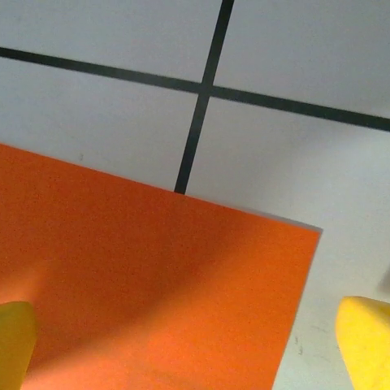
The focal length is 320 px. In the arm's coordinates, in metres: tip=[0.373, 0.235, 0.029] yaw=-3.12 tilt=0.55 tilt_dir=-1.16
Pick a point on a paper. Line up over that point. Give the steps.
Paper: at (120, 277)
Where the gripper would land: (194, 301)
Offset right in the picture ≈ -0.027 m
Offset up in the picture ≈ 0.008 m
Picture right, in the arm's axes = (cos(yaw), sin(yaw)) = (cos(-3.12), sin(-3.12)) = (-1.000, -0.022)
Picture up, in the arm's axes = (-sin(yaw), cos(yaw)) = (0.022, -1.000)
Move = offset right × picture right + offset up × picture up = -0.027 × (-1.000, -0.022) + 0.008 × (0.022, -1.000) = (0.027, -0.007) m
New position = tip + move = (0.373, 0.235) + (0.027, -0.007) = (0.400, 0.228) m
Length of the move = √(0.027² + (-0.007)²) = 0.028 m
Lined up to begin with (within 0.02 m)? 0.028 ≥ 0.02, so no
